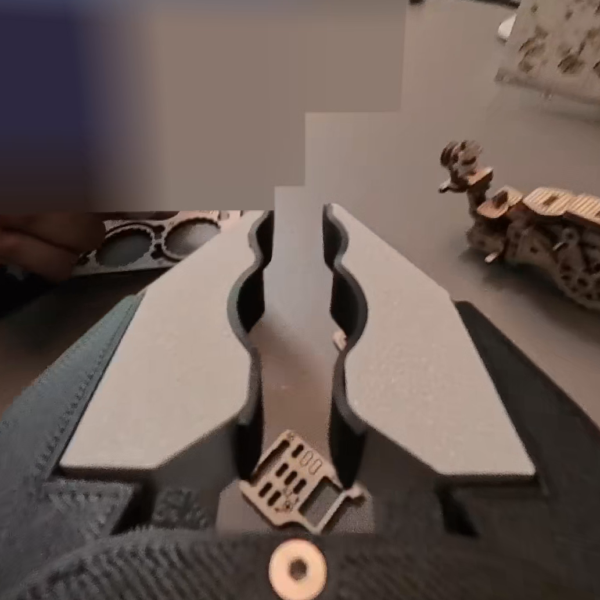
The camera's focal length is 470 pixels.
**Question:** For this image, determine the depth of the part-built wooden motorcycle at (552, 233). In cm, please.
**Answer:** 20 centimetres.

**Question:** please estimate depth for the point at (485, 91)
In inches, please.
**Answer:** 13 inches.

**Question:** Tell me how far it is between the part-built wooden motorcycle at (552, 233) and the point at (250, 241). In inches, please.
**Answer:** 6 inches.

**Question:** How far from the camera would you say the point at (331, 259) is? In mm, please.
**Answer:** 127 millimetres.

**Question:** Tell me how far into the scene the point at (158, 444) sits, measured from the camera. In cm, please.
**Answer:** 7 centimetres.

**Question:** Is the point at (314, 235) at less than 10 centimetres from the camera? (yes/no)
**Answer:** No.

